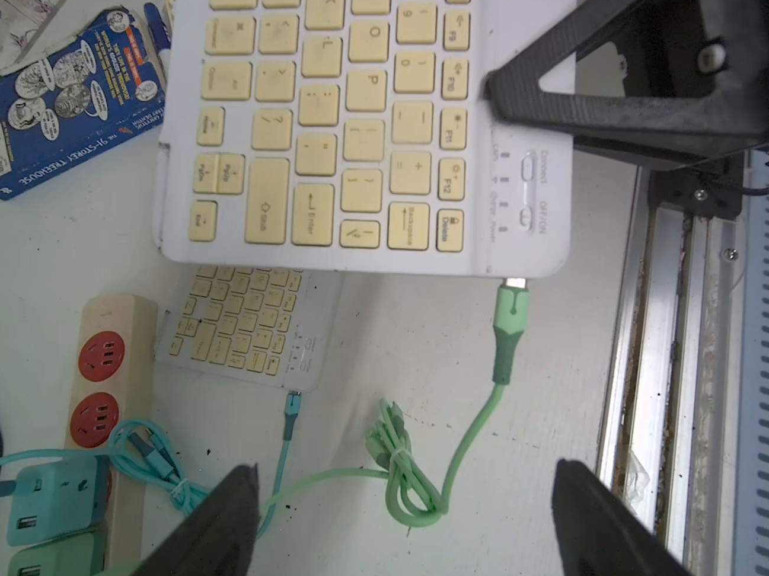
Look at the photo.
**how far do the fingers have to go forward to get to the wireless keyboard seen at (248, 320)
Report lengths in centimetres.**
around 22.2 centimetres

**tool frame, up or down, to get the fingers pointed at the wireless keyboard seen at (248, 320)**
down

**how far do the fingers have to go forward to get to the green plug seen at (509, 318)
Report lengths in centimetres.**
around 4.5 centimetres

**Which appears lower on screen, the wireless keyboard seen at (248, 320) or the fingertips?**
the fingertips

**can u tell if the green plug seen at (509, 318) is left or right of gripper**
right

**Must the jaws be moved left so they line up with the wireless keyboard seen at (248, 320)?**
yes

